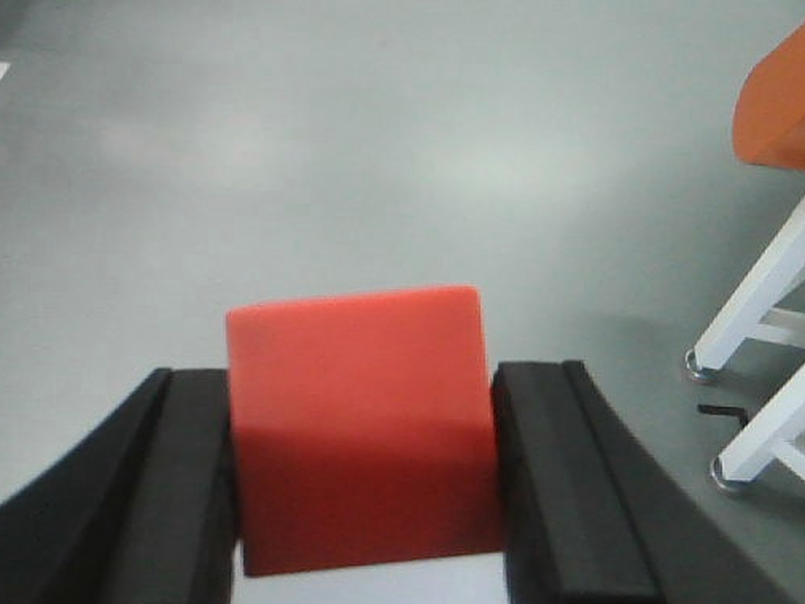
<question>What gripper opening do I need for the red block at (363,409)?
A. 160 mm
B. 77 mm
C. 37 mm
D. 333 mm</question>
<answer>C</answer>
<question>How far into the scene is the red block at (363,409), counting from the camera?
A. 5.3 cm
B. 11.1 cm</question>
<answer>B</answer>
